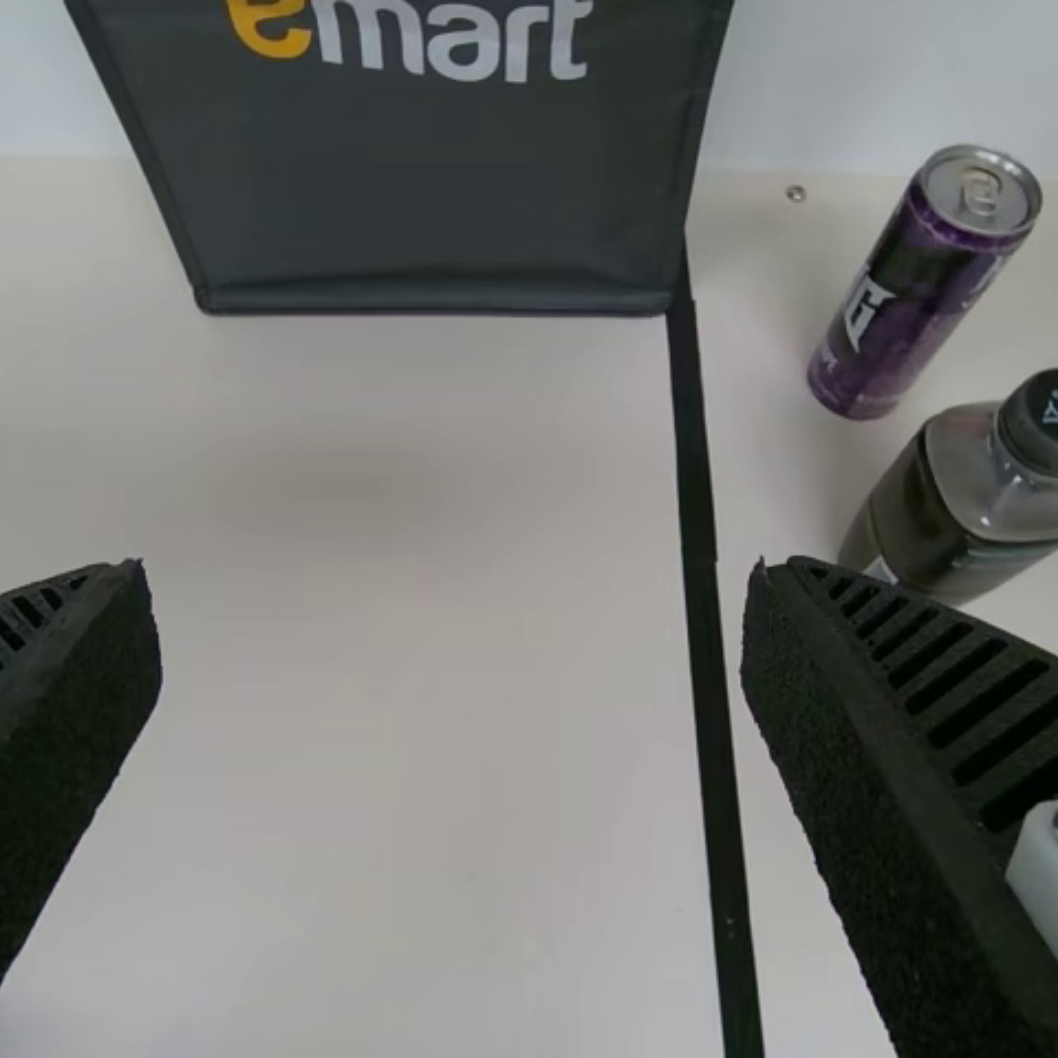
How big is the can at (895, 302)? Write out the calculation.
Real span ≈ 15.6 cm
Opposite edges: (819, 399), (1010, 157)
Apparent span = √((1010 − 819)² + (399 − 157)²) = 308 px
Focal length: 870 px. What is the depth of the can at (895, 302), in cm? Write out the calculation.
Distance = focal length × real span / apparent span = 870 × 15.6 / 308 = 44.1 cm
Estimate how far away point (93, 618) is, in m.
0.098
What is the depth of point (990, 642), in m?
0.088
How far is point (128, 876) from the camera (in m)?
0.398
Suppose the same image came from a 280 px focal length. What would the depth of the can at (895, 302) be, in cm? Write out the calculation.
Distance = focal length × real span / apparent span = 280 × 15.6 / 308 = 14.2 cm
